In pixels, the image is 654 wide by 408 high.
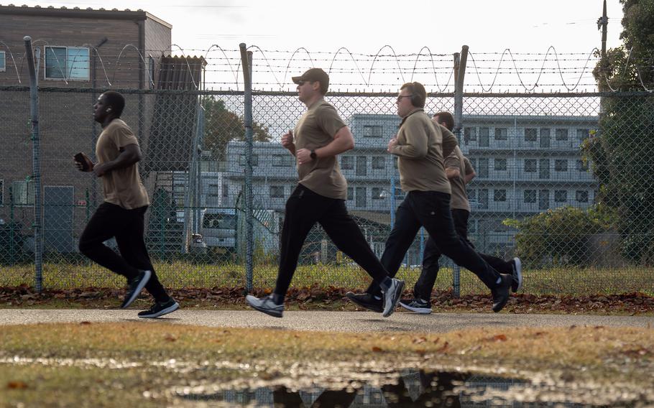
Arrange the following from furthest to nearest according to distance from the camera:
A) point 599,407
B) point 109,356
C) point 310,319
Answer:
point 310,319
point 109,356
point 599,407

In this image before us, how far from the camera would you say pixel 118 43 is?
51.4 metres

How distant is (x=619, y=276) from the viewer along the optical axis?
21.0m

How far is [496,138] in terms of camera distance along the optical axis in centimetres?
2452

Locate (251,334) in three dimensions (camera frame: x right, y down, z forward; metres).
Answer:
(-0.50, 0.87, 11.98)

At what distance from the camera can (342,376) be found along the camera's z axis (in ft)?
30.5

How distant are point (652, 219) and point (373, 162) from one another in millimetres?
3814

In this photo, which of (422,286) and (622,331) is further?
(422,286)

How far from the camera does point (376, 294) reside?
15.2 m

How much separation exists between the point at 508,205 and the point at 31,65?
28.5ft

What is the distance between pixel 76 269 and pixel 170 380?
13.0 meters

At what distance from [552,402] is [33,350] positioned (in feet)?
11.9

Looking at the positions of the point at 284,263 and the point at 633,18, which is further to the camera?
the point at 633,18

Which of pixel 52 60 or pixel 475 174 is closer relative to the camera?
pixel 475 174

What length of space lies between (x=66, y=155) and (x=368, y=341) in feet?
125

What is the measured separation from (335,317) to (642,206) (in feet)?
42.3

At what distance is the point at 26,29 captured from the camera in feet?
171

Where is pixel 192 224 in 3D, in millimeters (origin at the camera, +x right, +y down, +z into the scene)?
(-1978, 302, 26625)

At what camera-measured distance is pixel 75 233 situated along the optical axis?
3098 centimetres

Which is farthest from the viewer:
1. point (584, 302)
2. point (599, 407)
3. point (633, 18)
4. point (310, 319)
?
point (633, 18)

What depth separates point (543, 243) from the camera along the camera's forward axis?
24562mm

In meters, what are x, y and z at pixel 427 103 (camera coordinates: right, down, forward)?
(1.09, -1.09, 19.53)

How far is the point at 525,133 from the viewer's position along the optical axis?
25172 millimetres
